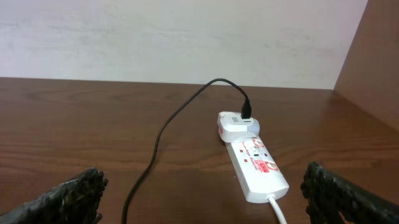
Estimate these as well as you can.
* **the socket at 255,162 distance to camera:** 31.6 centimetres
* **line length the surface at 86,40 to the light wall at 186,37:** 26.4 centimetres
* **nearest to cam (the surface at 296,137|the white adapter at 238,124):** The white adapter at 238,124
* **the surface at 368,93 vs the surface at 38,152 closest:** The surface at 38,152
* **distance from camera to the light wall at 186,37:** 55.7 centimetres
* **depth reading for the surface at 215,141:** 39.5 centimetres
